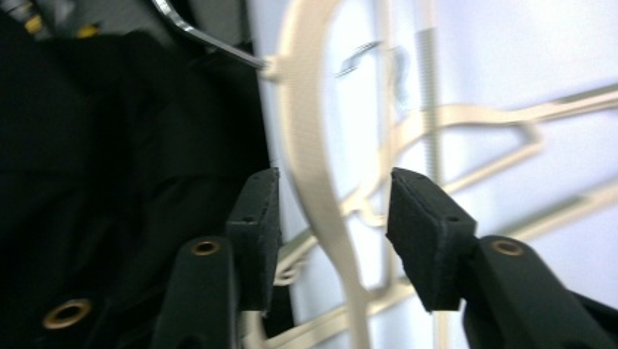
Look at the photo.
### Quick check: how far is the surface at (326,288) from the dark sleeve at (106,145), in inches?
That's roughly 10.5 in.

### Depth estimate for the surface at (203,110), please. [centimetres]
Roughly 33.9 cm.

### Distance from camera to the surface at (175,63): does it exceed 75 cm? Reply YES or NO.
NO

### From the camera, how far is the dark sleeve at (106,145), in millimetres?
That's 332 mm.

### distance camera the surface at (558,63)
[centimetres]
About 26.7 cm from the camera.

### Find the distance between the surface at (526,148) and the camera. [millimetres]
Its depth is about 257 mm.

